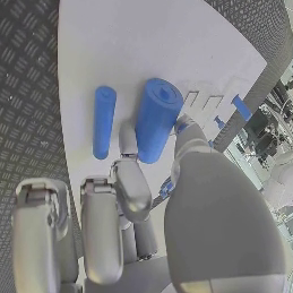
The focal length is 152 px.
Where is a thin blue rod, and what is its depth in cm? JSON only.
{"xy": [104, 119], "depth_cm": 9.6}
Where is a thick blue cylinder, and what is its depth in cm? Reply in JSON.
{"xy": [157, 118], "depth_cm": 11.7}
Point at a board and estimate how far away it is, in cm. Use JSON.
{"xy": [145, 23], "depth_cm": 8.0}
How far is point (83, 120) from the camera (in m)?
0.102
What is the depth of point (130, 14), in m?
0.071
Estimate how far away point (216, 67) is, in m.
0.163
